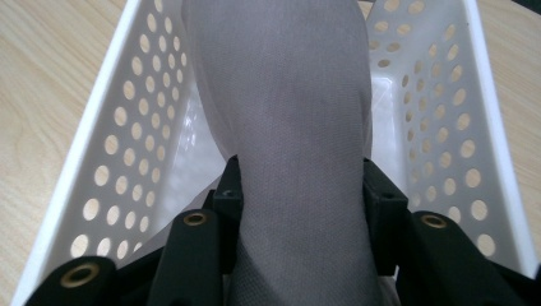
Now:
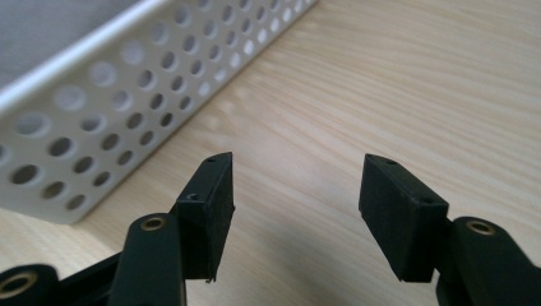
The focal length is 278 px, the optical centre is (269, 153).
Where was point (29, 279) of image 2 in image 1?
on the gripper
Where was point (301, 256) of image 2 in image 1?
out of view
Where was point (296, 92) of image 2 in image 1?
hidden
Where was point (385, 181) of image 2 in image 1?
on the gripper
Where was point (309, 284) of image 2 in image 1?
out of view
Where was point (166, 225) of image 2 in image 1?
on the gripper
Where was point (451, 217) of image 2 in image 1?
on the gripper
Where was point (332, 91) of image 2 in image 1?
hidden
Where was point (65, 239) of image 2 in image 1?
out of view
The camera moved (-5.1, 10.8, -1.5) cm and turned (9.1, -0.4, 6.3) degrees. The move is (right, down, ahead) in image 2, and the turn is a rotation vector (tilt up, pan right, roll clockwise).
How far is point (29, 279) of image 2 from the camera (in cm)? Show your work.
Match in image 1: it moves with the camera, so can't triangulate
Estimated depth: about 5.3 cm
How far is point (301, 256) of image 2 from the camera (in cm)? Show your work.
Match in image 1: out of view, so can't triangulate
Estimated depth: about 12.8 cm
